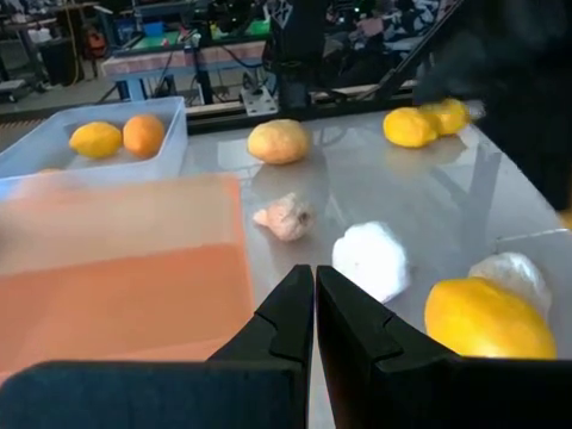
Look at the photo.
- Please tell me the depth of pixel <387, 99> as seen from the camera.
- Approximately 25.1 inches.
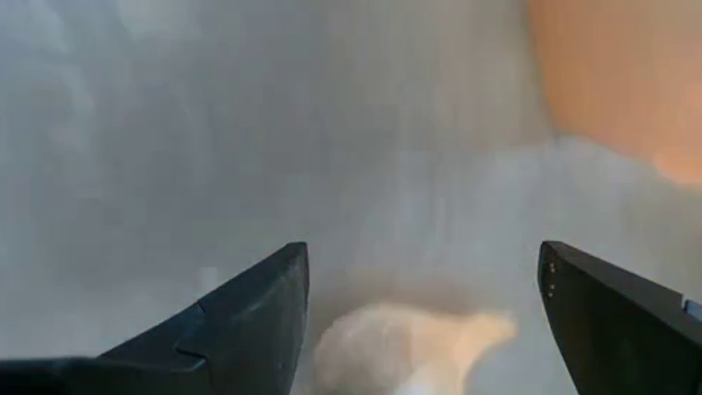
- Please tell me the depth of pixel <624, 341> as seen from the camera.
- Approximately 2.8 inches.
